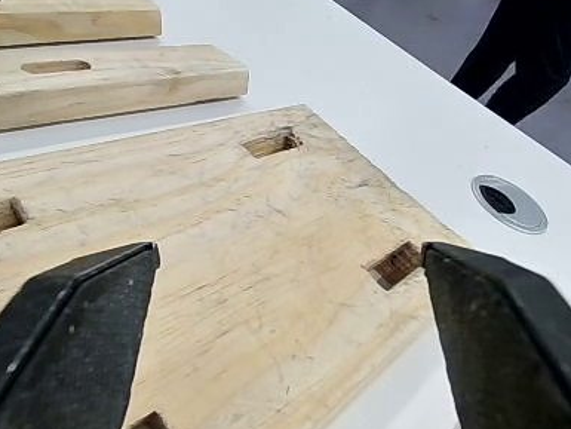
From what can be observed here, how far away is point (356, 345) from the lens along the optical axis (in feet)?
0.512

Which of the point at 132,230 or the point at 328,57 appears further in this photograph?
the point at 328,57

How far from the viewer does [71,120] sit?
0.755 ft

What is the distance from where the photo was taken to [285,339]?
0.149 meters

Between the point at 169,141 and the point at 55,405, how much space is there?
15.4 centimetres

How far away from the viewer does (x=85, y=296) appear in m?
0.071

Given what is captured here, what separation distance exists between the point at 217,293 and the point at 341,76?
0.272 metres

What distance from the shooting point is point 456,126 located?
0.378 meters

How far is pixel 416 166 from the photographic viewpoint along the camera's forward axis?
0.312 meters

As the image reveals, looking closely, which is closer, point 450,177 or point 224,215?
point 224,215

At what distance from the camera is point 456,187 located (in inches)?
12.12

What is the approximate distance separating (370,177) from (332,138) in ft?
0.108

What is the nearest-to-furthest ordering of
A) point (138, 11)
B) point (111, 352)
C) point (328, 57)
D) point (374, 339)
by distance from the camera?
1. point (111, 352)
2. point (374, 339)
3. point (138, 11)
4. point (328, 57)

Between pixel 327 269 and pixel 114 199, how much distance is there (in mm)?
85

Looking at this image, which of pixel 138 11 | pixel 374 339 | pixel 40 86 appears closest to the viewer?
pixel 374 339

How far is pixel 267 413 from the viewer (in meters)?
0.130

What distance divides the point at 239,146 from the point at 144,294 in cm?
13.2

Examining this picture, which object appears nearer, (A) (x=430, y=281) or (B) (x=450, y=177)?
(A) (x=430, y=281)

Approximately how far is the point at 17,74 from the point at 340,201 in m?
0.157

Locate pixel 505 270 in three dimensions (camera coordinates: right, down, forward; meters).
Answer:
(0.036, 0.009, 0.073)

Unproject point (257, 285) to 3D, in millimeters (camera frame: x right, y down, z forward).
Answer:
(-10, 26, 161)

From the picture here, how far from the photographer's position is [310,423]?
131mm

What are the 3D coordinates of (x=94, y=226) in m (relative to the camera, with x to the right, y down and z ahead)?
(-0.066, 0.004, 0.158)
